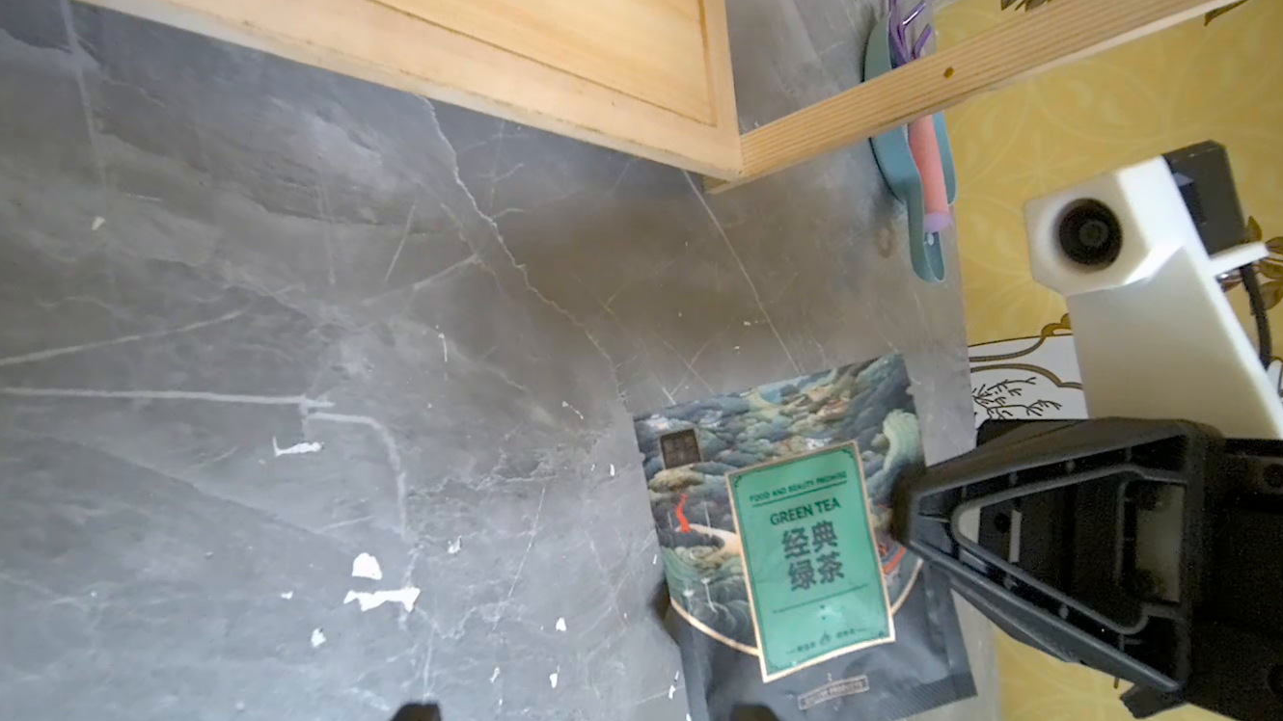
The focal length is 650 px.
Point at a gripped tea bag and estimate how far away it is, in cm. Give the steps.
Pixel: (810, 559)
Edges: (668, 596), (901, 546)
Size in the image = √((901 − 668)² + (596 − 546)²) = 238 px
Physical size ≈ 6.4 cm
Depth = focal length × physical size ÷ size in the image = 650 × 6.4 ÷ 238 = 17.5 cm
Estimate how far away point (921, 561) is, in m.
0.175
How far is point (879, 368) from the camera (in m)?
0.176
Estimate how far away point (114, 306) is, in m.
0.156
